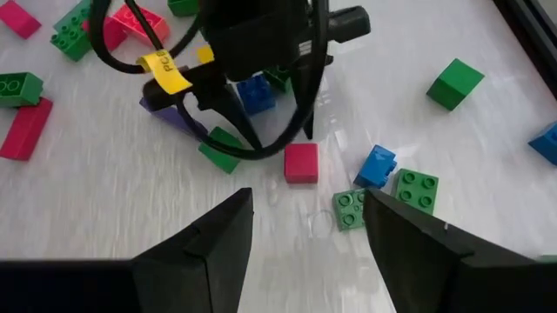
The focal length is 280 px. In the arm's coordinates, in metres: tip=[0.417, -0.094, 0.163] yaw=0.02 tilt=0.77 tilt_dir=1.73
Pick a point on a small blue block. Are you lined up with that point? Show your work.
Small blue block: at (379, 164)
Where the gripper would land, going straight down: (312, 247)
Error right in the image ≈ 0.059 m
Error up in the image ≈ 0.064 m
Image right, in the arm's axes = (cos(yaw), sin(yaw)) = (cos(0.02), sin(0.02)) = (1.000, 0.020)
Image up, in the arm's axes = (-sin(yaw), cos(yaw)) = (-0.020, 1.000)
Move = error right × image right + error up × image up = 0.059 × (1.000, 0.020) + 0.064 × (-0.020, 1.000) = (0.058, 0.065) m
Goal = tip + move = (0.417, -0.094) + (0.058, 0.065) = (0.475, -0.029) m
Length of the move = √(0.058² + 0.065²) = 0.087 m
Lined up (within 0.02 m)? 0.087 ≥ 0.02, so no
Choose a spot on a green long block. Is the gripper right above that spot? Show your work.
Green long block: at (20, 83)
Where the gripper would land, going straight down: (312, 247)
Error right in the image ≈ -0.321 m
Error up in the image ≈ 0.173 m
Image right, in the arm's axes = (cos(yaw), sin(yaw)) = (cos(0.02), sin(0.02)) = (1.000, 0.020)
Image up, in the arm's axes = (-sin(yaw), cos(yaw)) = (-0.020, 1.000)
Move = error right × image right + error up × image up = -0.321 × (1.000, 0.020) + 0.173 × (-0.020, 1.000) = (-0.324, 0.167) m
Goal = tip + move = (0.417, -0.094) + (-0.324, 0.167) = (0.093, 0.073) m
Length of the move = √((-0.324)² + 0.167²) = 0.365 m
Lined up (within 0.02 m)? 0.365 ≥ 0.02, so no
